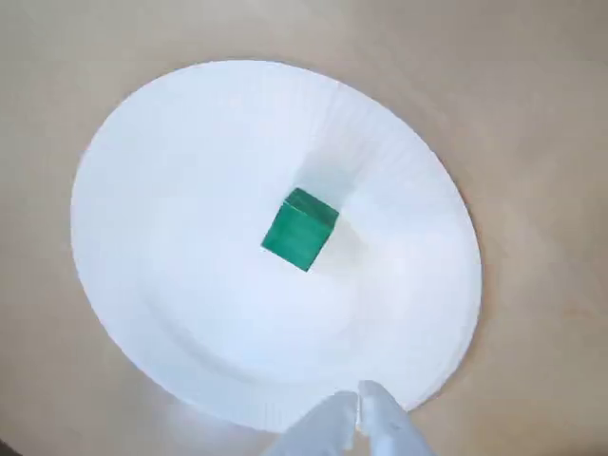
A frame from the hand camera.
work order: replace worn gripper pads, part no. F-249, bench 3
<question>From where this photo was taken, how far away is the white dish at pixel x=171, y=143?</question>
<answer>The white dish at pixel x=171, y=143 sits about 123 millimeters away.</answer>
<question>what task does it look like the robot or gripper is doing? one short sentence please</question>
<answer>it looks like a block is being picked up from or placed on a plate.</answer>
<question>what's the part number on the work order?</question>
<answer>F-249</answer>
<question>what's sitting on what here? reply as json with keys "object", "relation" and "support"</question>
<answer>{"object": "green cube", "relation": "on", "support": "white plate"}</answer>
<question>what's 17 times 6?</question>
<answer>102</answer>
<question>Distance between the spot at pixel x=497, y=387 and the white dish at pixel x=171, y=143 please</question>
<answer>Close to 181 millimeters.</answer>
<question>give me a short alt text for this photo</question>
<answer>green cube on a white plate, seen from above</answer>
